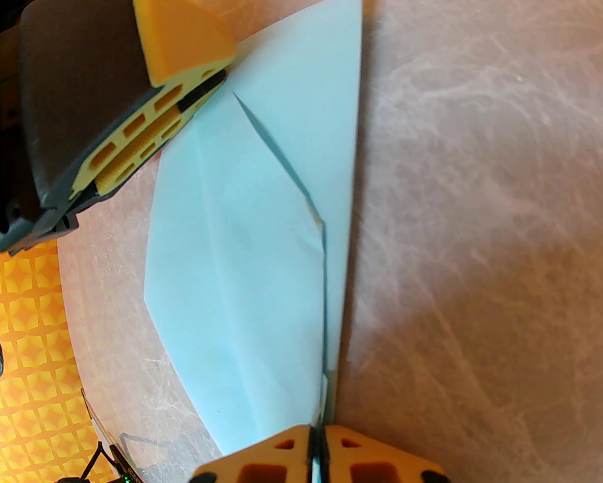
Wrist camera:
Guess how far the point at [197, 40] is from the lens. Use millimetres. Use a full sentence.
In this image, the depth of the point at [197, 40] is roughly 72 millimetres.

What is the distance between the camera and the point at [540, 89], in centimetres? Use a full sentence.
From the lens, the point at [540, 89] is about 4.6 centimetres away.

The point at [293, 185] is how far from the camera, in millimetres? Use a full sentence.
The depth of the point at [293, 185] is 85 millimetres.

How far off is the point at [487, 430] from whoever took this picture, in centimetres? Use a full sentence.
Measured from the camera, the point at [487, 430] is 5.6 centimetres away.

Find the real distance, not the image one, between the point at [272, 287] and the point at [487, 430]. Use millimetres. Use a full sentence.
The distance separating the point at [272, 287] and the point at [487, 430] is roughly 69 millimetres.

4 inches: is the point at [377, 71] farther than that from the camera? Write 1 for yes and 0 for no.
0

